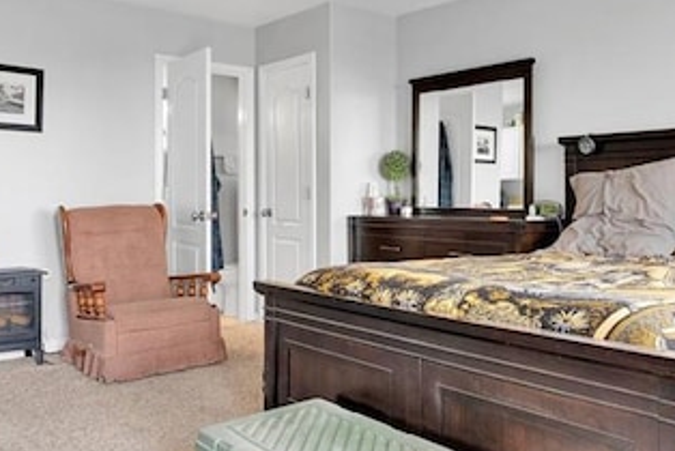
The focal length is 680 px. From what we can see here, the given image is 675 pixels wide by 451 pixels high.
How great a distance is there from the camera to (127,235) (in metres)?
4.52

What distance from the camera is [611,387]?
5.41ft

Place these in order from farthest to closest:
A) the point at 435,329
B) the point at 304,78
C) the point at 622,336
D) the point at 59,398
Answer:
1. the point at 304,78
2. the point at 59,398
3. the point at 435,329
4. the point at 622,336

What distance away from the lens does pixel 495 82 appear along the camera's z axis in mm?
4531

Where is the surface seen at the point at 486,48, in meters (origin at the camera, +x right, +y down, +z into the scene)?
(1.04, -1.24, 4.62)

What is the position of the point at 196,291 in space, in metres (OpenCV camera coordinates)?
(-0.91, 0.41, 4.48)

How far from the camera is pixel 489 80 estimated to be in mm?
4554

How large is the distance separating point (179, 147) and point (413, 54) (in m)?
1.90

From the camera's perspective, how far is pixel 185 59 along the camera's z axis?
485 cm

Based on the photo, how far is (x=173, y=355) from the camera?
411 centimetres

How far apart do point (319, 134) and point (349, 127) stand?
9.1 inches

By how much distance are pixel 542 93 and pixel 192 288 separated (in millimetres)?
2594

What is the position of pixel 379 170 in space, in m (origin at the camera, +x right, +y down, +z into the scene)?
(0.33, -0.43, 5.22)

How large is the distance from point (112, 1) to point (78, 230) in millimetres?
1746

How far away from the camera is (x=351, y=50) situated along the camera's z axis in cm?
504

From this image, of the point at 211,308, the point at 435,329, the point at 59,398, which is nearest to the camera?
the point at 435,329

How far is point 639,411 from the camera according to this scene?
1595mm

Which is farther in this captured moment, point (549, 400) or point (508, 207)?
point (508, 207)

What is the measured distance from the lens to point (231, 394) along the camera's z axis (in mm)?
3662

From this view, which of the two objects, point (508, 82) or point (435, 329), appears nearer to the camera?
point (435, 329)

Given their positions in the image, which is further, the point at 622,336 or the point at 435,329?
the point at 435,329

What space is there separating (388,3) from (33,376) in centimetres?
341

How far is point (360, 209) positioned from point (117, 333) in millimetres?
1997
